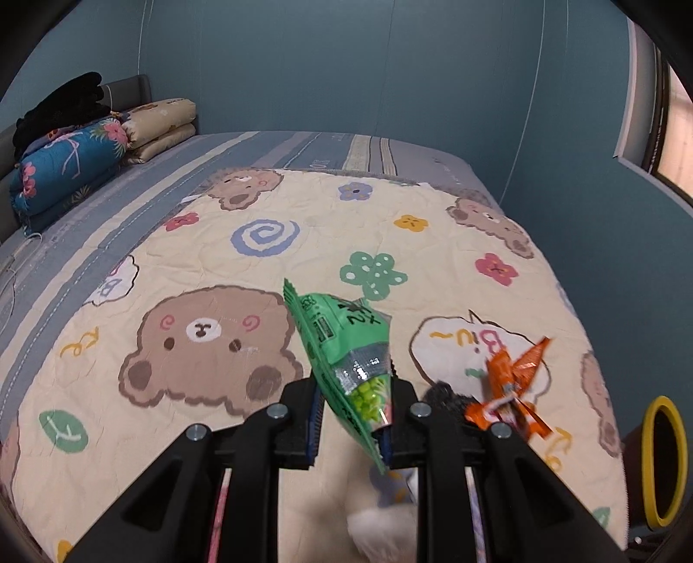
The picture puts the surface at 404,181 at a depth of 66.7 cm.
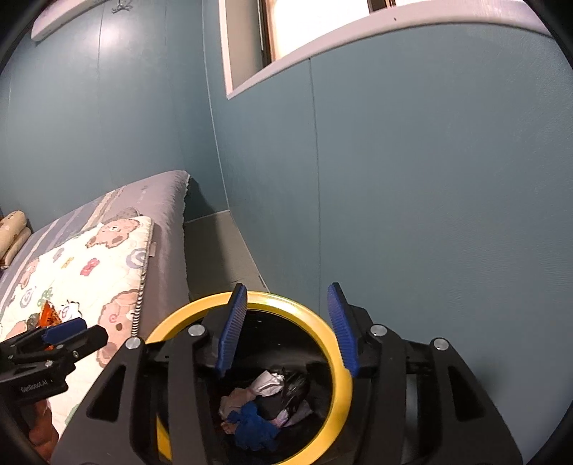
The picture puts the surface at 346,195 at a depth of 25.5 cm.
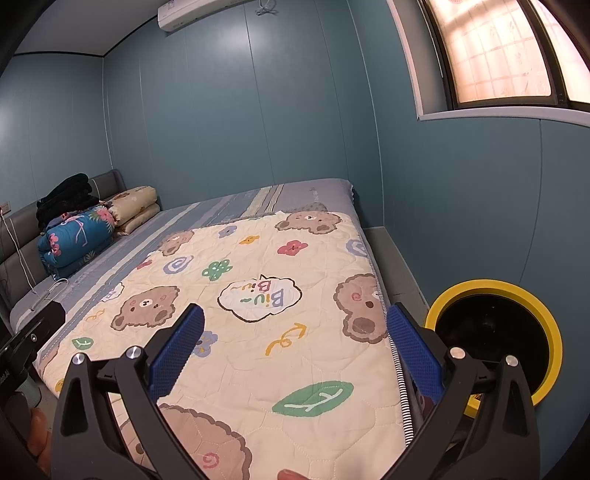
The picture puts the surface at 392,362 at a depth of 26.8 cm.
